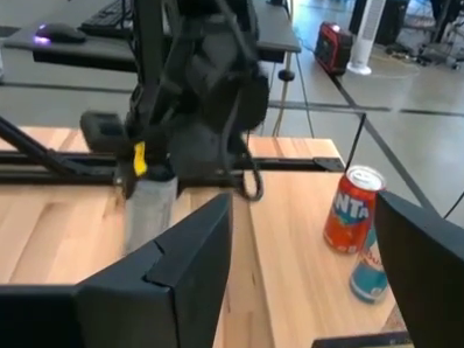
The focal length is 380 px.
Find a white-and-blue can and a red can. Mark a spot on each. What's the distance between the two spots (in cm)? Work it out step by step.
White-and-blue can: at (370, 284), depth ≈ 47.1 cm
Red can: at (361, 183), depth ≈ 50.4 cm
Difference in the image plane ≈ 12.2 cm
Depth difference = 50.4 − 47.1 = 3.3 cm
Distance = √(difference in the image plane² + depth difference²) = √(12.2² + 3.3²) = 12.6 cm
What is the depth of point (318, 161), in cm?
79.4
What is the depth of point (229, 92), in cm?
31.0
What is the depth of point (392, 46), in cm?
468.4
